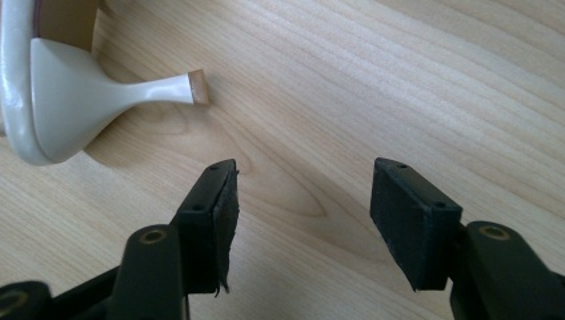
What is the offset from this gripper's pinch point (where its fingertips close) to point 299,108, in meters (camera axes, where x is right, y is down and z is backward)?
(-0.001, -0.031, -0.025)

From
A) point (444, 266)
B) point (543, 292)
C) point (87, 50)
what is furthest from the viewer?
point (87, 50)

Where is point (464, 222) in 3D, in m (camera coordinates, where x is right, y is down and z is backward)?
(0.085, 0.029, -0.133)

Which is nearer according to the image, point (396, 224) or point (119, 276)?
point (119, 276)

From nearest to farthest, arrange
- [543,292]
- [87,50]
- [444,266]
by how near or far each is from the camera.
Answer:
[543,292]
[444,266]
[87,50]

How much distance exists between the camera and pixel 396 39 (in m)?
0.137

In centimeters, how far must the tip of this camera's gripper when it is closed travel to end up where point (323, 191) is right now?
2.7

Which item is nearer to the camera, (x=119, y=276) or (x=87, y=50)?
(x=119, y=276)

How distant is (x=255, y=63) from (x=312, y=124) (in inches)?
1.59

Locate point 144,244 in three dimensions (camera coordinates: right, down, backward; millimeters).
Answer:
(-30, 19, -63)

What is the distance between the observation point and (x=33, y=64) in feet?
0.306

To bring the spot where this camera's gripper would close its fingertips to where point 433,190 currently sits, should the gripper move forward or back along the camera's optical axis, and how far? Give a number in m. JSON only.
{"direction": "back", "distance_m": 0.036}

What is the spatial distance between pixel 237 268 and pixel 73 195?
87 millimetres

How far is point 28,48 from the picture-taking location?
9.2cm

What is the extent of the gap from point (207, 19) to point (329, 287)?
0.461 feet

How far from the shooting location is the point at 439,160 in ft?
0.441

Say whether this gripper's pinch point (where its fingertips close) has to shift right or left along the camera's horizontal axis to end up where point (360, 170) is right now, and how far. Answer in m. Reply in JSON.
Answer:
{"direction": "right", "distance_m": 0.028}

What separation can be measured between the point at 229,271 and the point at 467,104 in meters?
0.136

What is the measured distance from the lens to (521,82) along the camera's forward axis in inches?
5.28

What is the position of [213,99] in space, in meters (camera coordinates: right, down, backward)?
(-0.033, -0.029, -0.139)

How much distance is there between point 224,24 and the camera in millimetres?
140

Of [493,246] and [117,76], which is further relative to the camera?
[117,76]

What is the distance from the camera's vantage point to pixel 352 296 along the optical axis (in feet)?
0.439

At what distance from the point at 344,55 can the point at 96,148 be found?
128 millimetres

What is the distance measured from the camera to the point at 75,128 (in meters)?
0.109

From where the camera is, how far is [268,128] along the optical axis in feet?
0.451

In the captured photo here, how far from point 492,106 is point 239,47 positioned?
0.402ft
